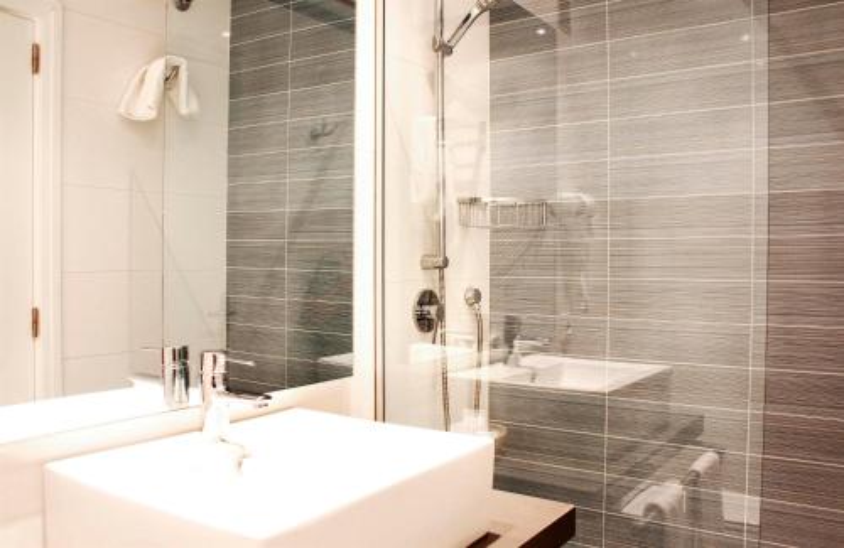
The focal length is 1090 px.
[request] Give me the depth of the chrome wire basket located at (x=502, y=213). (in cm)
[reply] 280.3 centimetres
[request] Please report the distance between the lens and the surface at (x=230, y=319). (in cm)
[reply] 270.1 centimetres
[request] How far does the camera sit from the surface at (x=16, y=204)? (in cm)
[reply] 223.1 centimetres
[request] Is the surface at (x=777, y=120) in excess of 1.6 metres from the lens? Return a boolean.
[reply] true
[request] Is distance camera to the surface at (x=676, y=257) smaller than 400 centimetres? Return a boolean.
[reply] true
